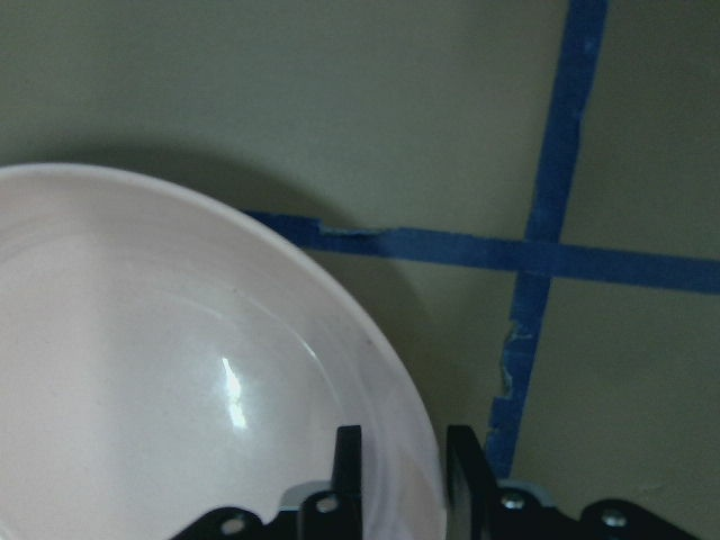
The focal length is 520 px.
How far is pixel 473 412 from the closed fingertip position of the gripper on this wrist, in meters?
0.03

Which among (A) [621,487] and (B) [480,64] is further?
(A) [621,487]

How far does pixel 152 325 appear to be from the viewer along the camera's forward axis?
0.16 metres

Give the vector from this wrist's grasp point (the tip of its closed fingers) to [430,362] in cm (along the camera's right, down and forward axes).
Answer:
(0.9, -2.9, 0.4)

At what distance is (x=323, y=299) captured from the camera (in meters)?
0.15

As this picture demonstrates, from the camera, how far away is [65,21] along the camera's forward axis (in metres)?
0.14

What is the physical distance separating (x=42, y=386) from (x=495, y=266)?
0.498 ft

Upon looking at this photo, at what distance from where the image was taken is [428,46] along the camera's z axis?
0.14 meters

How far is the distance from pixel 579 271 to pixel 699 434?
67mm

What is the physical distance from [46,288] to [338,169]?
9.7cm

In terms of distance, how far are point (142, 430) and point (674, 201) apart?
0.18 meters

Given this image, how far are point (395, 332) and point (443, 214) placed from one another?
0.130ft

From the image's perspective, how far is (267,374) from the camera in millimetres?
163

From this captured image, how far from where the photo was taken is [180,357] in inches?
6.46

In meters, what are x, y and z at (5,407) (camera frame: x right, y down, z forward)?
(-0.122, 0.046, 0.177)

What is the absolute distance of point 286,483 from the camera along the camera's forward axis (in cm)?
17.6

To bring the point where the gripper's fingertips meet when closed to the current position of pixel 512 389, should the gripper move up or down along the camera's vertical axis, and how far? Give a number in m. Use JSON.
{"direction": "up", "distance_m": 0.020}

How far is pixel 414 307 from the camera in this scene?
15.9 centimetres

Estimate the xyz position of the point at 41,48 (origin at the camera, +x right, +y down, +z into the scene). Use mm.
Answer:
(-91, -63, 147)

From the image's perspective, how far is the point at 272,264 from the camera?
14.8cm

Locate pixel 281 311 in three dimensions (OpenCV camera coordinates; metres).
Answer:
(-0.024, 0.012, 0.156)

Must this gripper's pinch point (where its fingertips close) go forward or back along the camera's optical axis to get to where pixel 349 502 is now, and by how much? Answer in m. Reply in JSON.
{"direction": "back", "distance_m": 0.045}

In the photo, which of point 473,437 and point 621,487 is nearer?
point 473,437

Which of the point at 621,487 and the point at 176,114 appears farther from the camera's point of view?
the point at 621,487

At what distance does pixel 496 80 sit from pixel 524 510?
10.5 cm
